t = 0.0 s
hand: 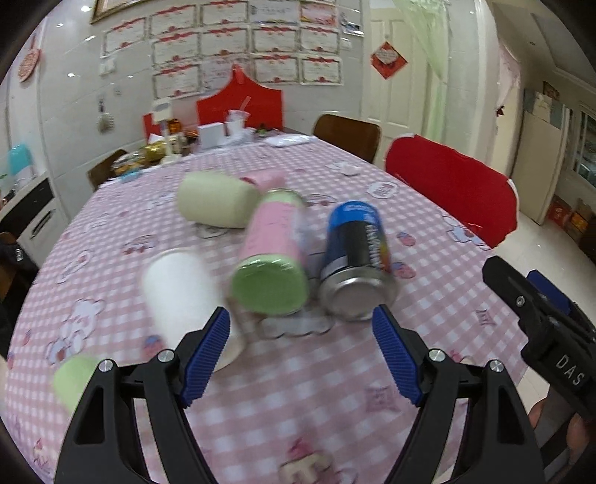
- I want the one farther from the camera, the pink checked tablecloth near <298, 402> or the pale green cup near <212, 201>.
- The pale green cup
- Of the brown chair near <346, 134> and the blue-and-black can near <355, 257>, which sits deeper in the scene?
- The brown chair
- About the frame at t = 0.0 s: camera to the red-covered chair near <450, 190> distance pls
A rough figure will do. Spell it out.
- Twenty inches
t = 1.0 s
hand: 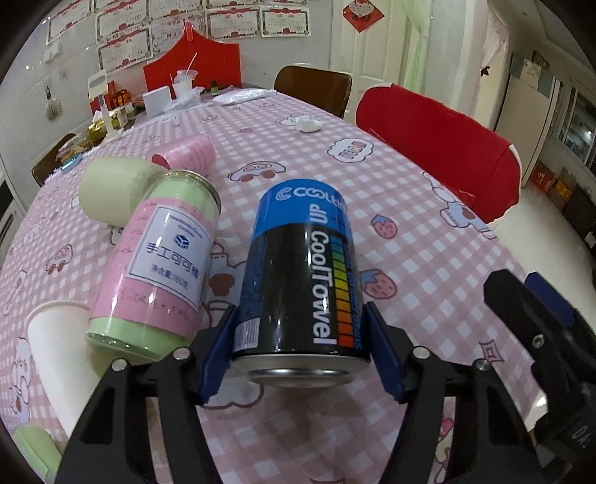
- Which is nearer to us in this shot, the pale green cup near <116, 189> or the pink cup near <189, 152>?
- The pale green cup
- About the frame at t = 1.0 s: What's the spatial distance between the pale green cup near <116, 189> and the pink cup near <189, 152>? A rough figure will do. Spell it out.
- Four inches
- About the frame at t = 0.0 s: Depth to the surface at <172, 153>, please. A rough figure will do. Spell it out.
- Twenty-six inches
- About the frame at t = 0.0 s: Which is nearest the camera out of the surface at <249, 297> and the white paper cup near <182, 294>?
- The white paper cup near <182, 294>
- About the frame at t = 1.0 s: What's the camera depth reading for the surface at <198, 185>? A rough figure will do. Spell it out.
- Six inches
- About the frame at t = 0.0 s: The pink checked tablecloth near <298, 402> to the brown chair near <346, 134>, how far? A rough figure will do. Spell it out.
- Thirty-five inches
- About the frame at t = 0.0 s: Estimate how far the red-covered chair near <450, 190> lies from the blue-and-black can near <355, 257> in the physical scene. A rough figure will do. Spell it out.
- Twenty inches
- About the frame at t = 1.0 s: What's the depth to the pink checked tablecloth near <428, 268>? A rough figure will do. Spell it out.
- Seven inches
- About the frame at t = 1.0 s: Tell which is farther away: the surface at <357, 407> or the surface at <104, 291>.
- The surface at <357, 407>
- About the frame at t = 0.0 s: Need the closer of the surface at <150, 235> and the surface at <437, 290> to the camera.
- The surface at <437, 290>
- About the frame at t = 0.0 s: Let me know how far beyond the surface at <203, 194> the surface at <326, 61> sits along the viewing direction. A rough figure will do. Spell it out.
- Twenty-nine inches
